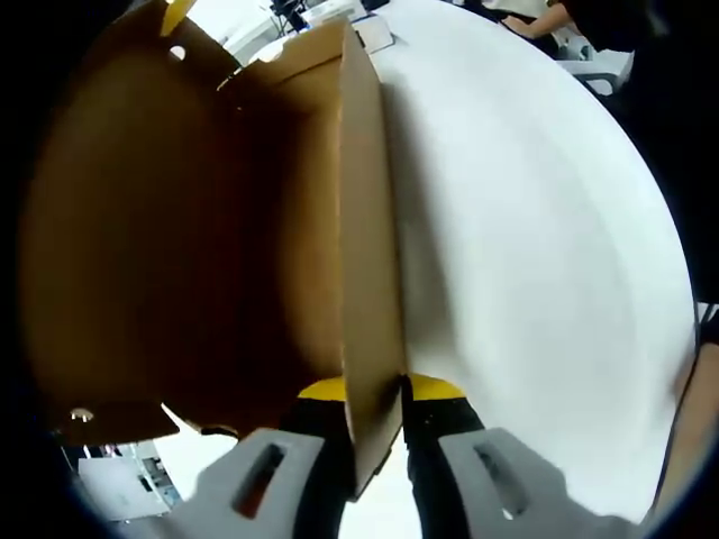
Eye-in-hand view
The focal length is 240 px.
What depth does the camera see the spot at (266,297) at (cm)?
18.6 centimeters
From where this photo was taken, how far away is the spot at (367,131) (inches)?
4.7 inches
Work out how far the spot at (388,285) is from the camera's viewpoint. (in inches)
4.8 inches
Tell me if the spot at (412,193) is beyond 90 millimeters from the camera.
yep
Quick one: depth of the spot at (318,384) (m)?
0.102 meters
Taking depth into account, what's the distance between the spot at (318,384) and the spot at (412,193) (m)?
0.135 meters
